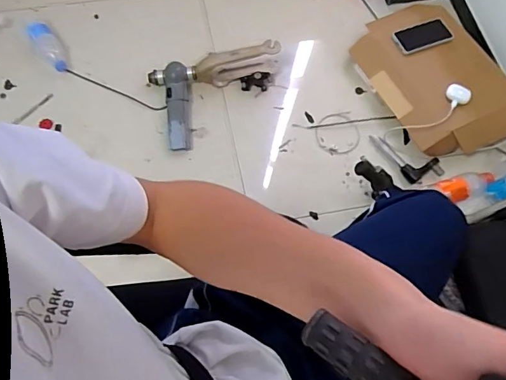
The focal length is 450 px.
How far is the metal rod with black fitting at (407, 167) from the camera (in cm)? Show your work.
Edge pixels: (372, 144), (443, 171)
Real span ≈ 20.2 cm
Span in pixels = sqrt((443 - 372)^2 + (171 - 144)^2) = 76 px
Depth = focal length * real span / span in pixels = 450 * 20.2 / 76 = 119.6 cm
